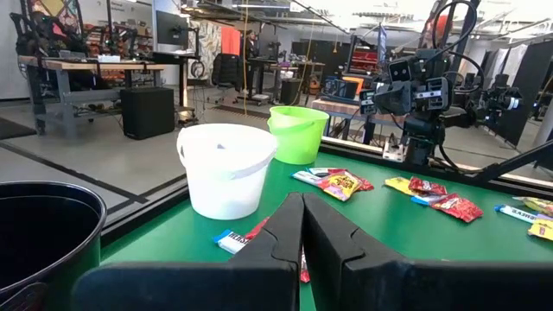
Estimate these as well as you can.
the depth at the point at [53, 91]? approx. 337 centimetres
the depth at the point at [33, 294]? approx. 15 centimetres
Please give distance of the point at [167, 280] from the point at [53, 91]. approx. 439 centimetres
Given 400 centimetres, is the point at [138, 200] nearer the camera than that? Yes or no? yes
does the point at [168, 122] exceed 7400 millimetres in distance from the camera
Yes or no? no
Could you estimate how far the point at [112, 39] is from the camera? approx. 352 centimetres
